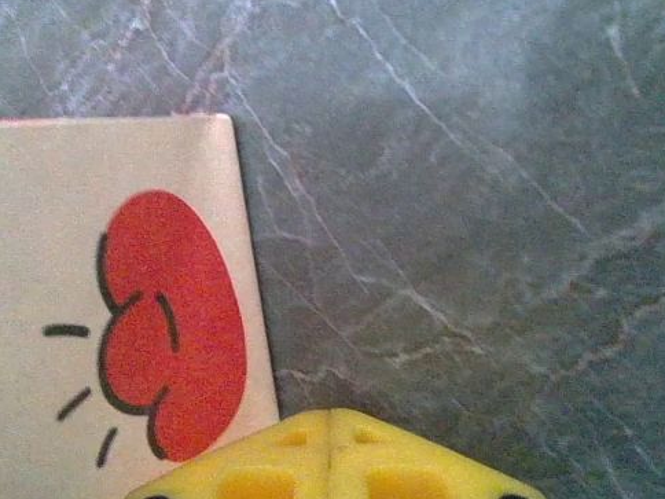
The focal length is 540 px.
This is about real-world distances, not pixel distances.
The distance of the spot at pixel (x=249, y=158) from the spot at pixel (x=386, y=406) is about 5 centimetres.
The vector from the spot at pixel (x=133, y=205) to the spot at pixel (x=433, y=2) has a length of 5 centimetres.
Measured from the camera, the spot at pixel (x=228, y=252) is 9 centimetres away.
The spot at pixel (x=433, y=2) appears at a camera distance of 7 centimetres.
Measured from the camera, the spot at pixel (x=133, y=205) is 7 centimetres away.
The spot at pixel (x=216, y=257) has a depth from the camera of 8 centimetres.
